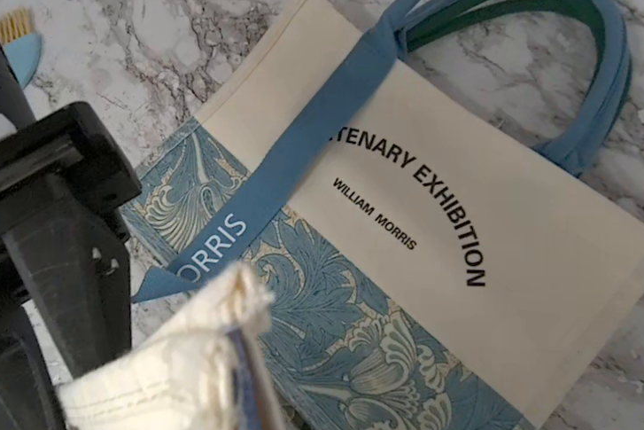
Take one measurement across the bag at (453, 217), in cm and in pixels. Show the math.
Physical size ≈ 34.3 cm
Opposite edges: (259, 43), (599, 349)
Apparent size = √((599 − 259)² + (349 − 43)²) = 457 px
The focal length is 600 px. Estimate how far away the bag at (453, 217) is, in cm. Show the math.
Distance from the camera = focal length × physical size ÷ apparent size = 600 × 34.3 ÷ 457 = 45.0 cm
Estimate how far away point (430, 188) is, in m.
0.458
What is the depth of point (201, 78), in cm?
56.6
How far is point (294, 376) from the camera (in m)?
0.430
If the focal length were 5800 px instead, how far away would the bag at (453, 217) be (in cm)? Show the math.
Distance from the camera = focal length × physical size ÷ apparent size = 5800 × 34.3 ÷ 457 = 435.3 cm
